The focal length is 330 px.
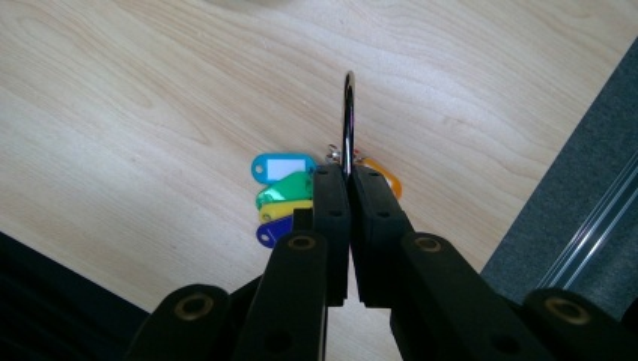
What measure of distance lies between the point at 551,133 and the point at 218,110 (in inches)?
9.92

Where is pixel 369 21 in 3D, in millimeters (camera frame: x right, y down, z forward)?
(37, -115, 234)

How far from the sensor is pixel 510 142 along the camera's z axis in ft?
0.815

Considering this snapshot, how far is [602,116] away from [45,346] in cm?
124.1

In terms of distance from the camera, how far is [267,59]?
23.3cm

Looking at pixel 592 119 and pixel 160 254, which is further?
pixel 592 119

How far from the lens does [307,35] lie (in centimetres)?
23.3

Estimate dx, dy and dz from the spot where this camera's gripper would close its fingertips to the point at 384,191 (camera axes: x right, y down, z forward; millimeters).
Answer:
(10, -5, -19)

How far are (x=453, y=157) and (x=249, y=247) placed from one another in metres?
0.169

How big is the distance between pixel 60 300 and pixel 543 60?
407mm

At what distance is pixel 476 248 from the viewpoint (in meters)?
0.255

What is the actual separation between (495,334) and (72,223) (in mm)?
279

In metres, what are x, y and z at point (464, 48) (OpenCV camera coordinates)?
(0.108, -0.098, 0.240)

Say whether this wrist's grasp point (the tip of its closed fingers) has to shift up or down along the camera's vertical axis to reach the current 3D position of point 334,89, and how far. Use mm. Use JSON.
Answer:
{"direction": "up", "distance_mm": 75}

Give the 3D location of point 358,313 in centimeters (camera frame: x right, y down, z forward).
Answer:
(3.2, 10.3, 25.5)

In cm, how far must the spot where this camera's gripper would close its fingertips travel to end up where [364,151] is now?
13.6

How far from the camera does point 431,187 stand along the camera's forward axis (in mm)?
248

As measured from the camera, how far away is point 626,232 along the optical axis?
0.956 meters

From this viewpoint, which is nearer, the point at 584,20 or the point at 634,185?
the point at 584,20

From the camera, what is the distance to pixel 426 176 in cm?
24.7

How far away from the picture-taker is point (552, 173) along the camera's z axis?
0.918 metres

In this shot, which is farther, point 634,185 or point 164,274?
point 634,185

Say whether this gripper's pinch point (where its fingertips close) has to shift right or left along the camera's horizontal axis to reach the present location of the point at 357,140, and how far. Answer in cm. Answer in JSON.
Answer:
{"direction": "right", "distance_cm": 2.0}

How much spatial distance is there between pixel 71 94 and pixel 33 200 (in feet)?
0.270

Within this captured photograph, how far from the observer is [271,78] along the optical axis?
0.234 meters
